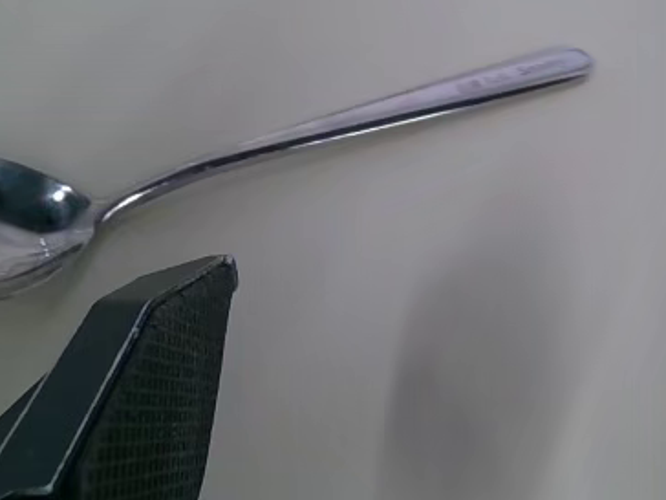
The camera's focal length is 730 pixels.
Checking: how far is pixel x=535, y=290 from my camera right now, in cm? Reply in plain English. 15.0cm, roughly.
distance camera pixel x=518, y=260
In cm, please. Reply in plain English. Somewhere near 15.4cm.
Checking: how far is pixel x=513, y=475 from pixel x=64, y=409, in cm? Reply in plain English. Close to 9.1cm.
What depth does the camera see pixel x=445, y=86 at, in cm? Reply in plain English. The camera is 18.1cm from pixel x=445, y=86.
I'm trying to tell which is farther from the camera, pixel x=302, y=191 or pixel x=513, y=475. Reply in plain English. Pixel x=302, y=191 is more distant.
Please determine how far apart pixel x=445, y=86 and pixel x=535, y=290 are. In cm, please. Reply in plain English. Best guess: 6.0cm.
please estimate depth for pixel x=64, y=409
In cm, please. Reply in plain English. I'd say 6.4cm.
